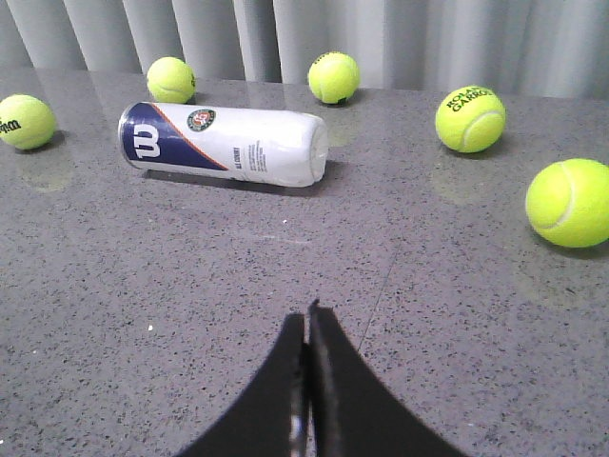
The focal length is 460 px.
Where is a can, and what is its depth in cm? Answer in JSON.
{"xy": [271, 147], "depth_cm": 40.9}
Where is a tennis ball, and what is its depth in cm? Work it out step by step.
Location: (567, 194)
Edge pixels: (567, 160), (567, 247)
Span in pixels = 247 - 160 = 87 px
Actual span ≈ 6.1 cm
Depth = focal length × actual span / span in pixels = 460 × 6.1 / 87 = 32.3 cm
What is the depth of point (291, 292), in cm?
33.6
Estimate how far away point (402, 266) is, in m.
0.35
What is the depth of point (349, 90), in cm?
59.9
